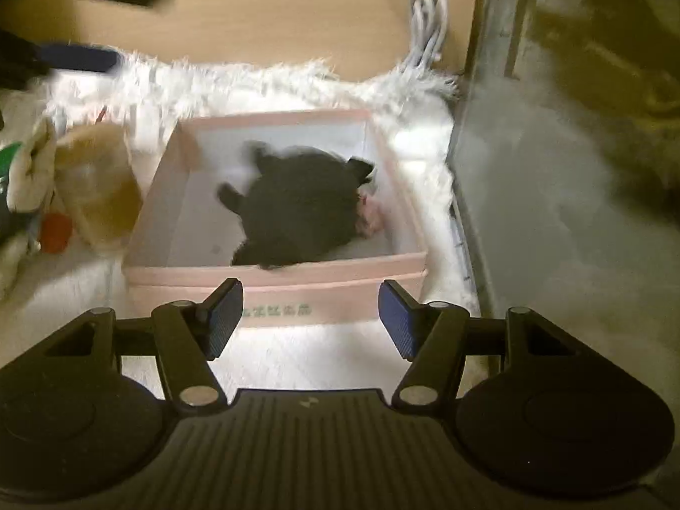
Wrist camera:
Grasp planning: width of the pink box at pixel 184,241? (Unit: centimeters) 19.7
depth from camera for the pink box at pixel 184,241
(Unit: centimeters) 31.1
